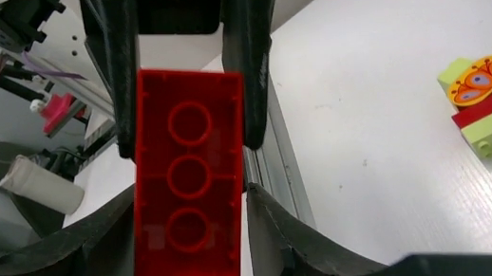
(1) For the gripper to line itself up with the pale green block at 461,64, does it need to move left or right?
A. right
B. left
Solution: A
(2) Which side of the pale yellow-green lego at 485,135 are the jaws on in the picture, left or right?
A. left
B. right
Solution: A
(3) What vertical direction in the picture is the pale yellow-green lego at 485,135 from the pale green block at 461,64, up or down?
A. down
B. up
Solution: A
